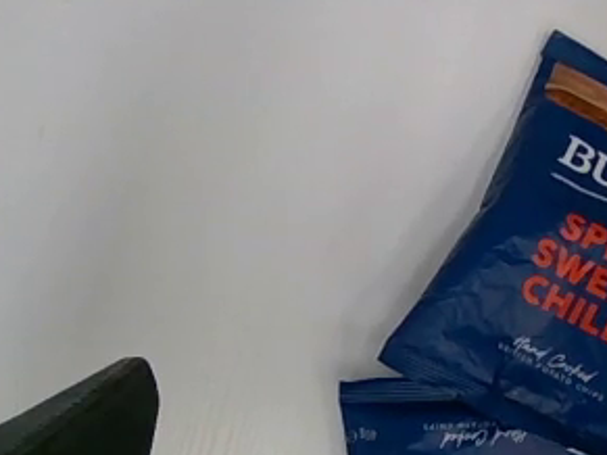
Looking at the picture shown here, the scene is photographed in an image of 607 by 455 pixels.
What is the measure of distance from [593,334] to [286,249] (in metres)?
0.154

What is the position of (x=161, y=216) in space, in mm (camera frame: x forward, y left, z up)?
(420, 70, 5)

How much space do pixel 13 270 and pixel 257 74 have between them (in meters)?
0.157

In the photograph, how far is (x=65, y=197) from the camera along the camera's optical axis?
0.426 metres

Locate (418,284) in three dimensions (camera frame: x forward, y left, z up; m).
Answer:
(0.401, -0.057, -0.029)

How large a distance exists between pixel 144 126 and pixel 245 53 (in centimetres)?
6.5

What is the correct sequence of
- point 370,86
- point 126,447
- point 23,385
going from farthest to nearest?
1. point 370,86
2. point 23,385
3. point 126,447

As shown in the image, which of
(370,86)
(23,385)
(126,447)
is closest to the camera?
(126,447)

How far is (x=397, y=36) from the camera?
17.32 inches

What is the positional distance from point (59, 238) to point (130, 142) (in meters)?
0.060

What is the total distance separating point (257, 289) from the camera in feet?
1.331

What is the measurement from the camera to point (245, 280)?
1.337ft

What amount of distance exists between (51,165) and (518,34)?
25.3 cm

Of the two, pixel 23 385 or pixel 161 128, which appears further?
pixel 161 128

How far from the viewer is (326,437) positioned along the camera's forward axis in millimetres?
383

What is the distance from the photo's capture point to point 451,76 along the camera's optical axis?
0.432 meters

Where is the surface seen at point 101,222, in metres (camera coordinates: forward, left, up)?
(0.421, 0.099, 0.002)

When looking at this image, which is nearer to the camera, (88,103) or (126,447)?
(126,447)

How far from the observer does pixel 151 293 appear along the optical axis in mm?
409

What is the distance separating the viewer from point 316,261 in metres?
0.408

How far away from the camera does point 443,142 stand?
1.382ft

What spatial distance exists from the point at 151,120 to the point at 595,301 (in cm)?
24.0
